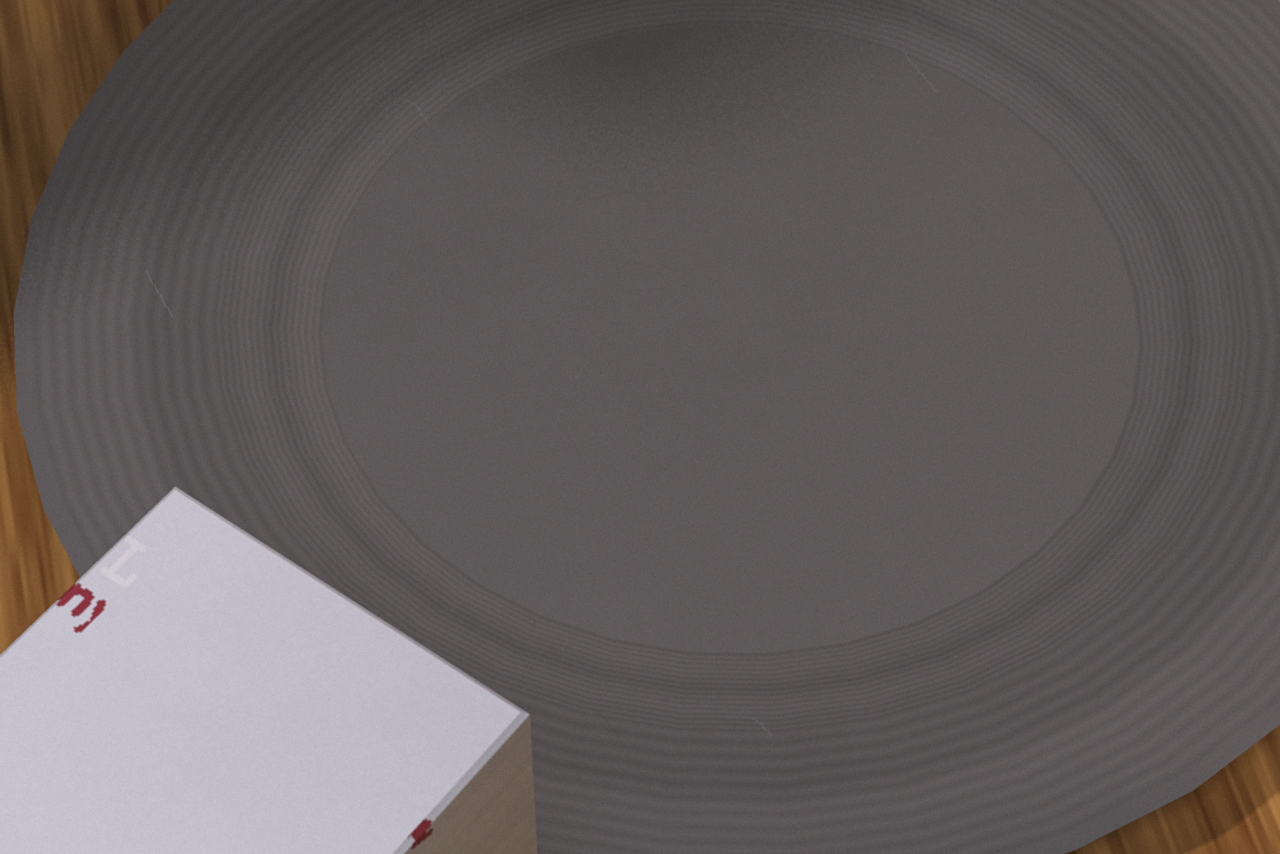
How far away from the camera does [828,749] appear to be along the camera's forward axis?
512mm

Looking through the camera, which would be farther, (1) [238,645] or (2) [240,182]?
(2) [240,182]

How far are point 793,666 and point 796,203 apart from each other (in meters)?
0.107

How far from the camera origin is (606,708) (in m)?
0.518

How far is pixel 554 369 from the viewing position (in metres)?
0.569

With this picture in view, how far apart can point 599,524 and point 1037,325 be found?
0.093 meters

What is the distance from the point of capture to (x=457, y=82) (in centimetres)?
61.2

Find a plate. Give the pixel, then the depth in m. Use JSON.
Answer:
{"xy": [715, 383], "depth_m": 0.567}

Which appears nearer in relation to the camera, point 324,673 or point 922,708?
point 324,673

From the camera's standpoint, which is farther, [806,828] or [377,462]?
[377,462]

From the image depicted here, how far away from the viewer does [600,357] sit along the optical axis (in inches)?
22.48

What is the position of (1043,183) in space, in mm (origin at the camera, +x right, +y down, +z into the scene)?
(78, -47, 597)

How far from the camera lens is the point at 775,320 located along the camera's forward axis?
0.576 m

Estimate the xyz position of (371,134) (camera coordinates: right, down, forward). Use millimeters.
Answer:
(-52, -57, 603)

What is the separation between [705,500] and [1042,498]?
0.197ft

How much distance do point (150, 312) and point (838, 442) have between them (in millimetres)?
128

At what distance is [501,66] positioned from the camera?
24.24 inches

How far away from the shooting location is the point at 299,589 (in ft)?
1.280
